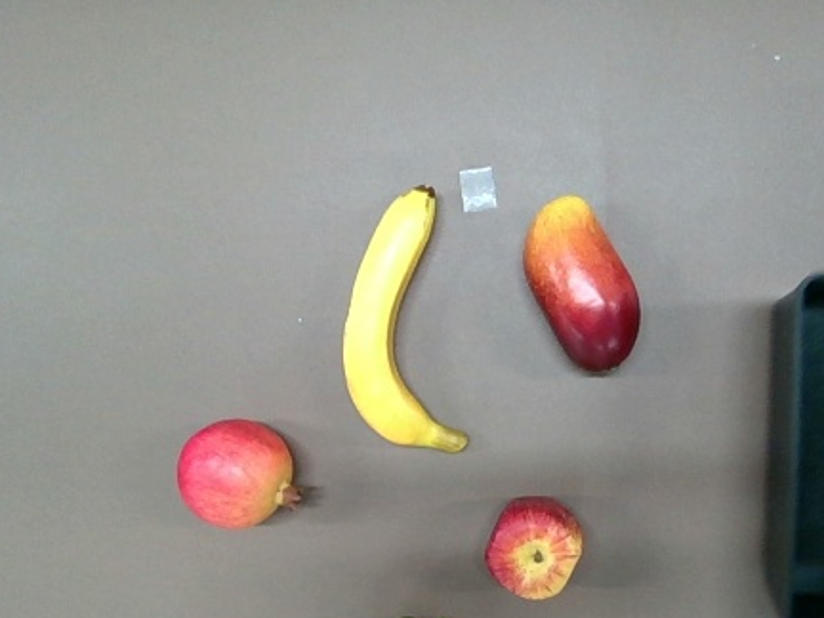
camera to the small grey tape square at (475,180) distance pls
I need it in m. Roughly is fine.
0.53 meters
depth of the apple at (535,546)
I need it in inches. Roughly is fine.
20 inches
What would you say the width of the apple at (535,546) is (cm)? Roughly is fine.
6 centimeters
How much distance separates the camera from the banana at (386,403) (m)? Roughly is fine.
0.52 meters
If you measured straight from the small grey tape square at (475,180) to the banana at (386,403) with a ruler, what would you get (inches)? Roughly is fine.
7 inches
